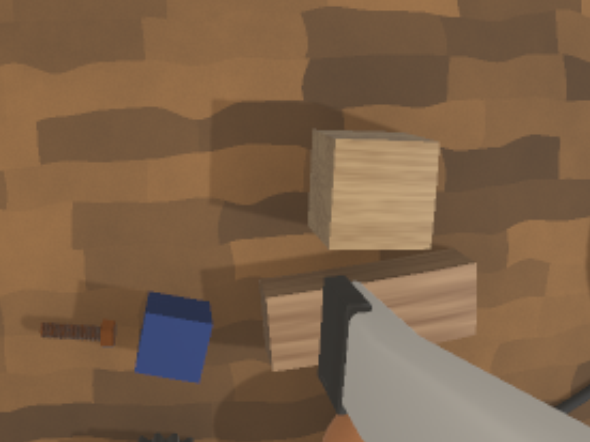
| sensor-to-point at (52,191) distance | 21.2cm |
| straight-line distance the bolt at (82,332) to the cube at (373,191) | 10.9cm |
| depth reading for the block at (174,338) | 20.8cm |
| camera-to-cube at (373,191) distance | 19.7cm |
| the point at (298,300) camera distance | 21.5cm |
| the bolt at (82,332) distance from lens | 21.8cm |
